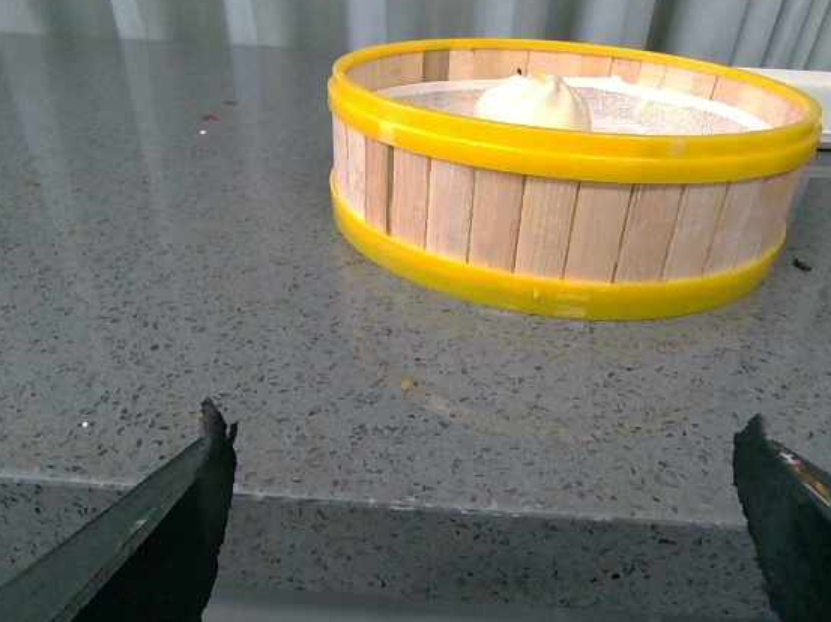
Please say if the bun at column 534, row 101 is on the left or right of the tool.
Right.
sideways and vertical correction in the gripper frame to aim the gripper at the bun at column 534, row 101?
Right 4.1 centimetres, up 2.1 centimetres.
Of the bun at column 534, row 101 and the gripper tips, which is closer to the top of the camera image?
The bun at column 534, row 101.
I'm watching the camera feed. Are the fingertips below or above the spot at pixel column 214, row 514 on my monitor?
Above.
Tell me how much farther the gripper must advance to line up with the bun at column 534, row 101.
21.0 centimetres.
